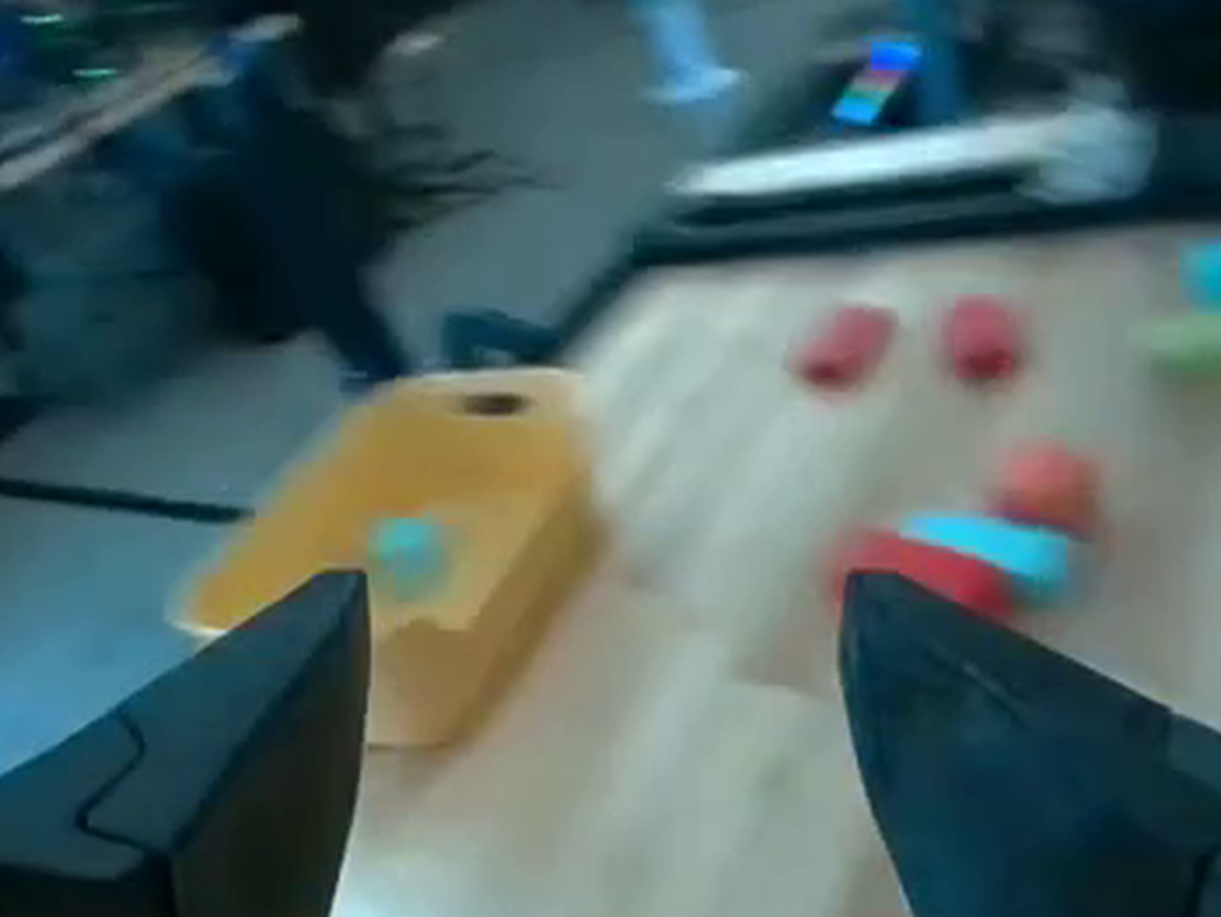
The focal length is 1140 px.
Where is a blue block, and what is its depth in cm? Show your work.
Location: (1023, 547)
Edge pixels: (906, 537), (1073, 574)
Size in the image = sqrt((1073 - 906)^2 + (574 - 537)^2) = 171 px
True size ≈ 6.5 cm
Distance = focal length * true size / size in the image = 1140 * 6.5 / 171 = 43.3 cm
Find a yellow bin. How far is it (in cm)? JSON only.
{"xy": [456, 453], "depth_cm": 64.6}
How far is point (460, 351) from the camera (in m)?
0.809
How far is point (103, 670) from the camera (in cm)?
231.2
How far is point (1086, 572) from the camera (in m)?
0.443
